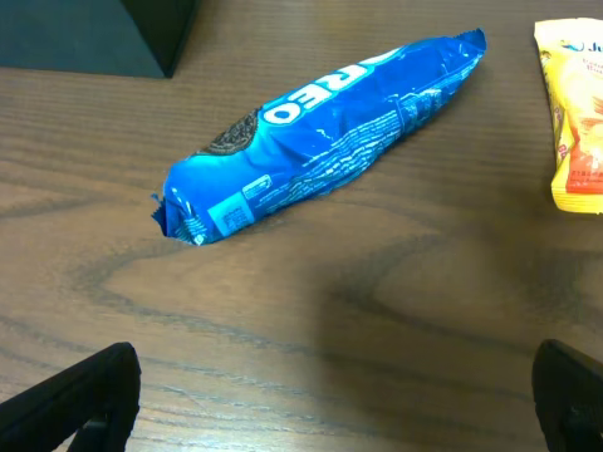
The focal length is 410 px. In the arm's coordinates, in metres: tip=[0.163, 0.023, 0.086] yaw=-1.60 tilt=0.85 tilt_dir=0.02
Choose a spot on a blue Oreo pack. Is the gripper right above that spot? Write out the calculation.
Blue Oreo pack: pixel (307, 142)
Where the gripper would land: (342, 389)
Error right in the picture ≈ -0.015 m
Error up in the picture ≈ 0.107 m
Picture right, in the arm's axes = (cos(yaw), sin(yaw)) = (cos(-1.60), sin(-1.60)) = (-0.029, -1.000)
Picture up, in the arm's axes = (-sin(yaw), cos(yaw)) = (1.000, -0.029)
Move = error right × picture right + error up × picture up = -0.015 × (-0.029, -1.000) + 0.107 × (1.000, -0.029) = (0.107, 0.012) m
New position = tip + move = (0.163, 0.023) + (0.107, 0.012) = (0.270, 0.035) m
Distance to move = √(0.107² + 0.012²) = 0.108 m
Lined up (within 0.02 m)? 0.108 ≥ 0.02, so no
